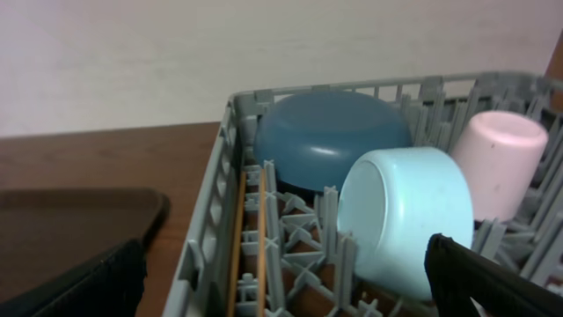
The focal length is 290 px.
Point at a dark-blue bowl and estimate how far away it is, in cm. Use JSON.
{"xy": [321, 127], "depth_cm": 31.4}
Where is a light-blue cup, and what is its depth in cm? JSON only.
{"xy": [405, 198], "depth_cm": 18.1}
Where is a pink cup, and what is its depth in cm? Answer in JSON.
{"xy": [501, 143], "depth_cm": 23.2}
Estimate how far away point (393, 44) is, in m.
0.53
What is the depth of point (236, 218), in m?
0.32
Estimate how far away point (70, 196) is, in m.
0.41
